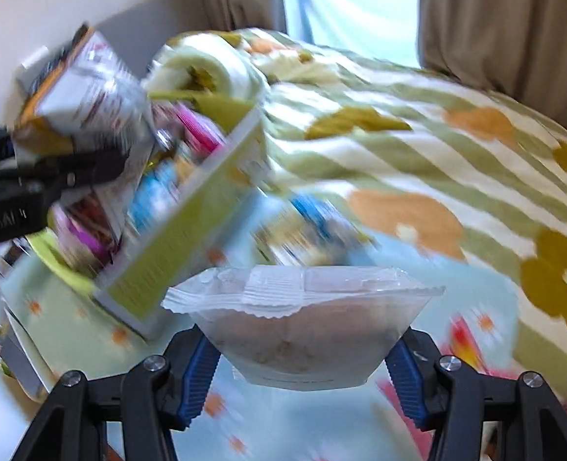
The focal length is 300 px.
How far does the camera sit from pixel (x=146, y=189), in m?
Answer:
It's 0.306 m away.
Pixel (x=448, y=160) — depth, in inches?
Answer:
Estimated at 24.4 in.
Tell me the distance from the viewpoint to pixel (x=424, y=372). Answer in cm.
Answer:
Estimated at 7.3 cm.
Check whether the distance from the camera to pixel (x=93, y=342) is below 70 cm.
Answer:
Yep
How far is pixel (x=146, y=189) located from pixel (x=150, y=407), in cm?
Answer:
Roughly 28.8 cm.
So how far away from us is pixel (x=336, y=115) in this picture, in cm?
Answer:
It's about 78.3 cm away.
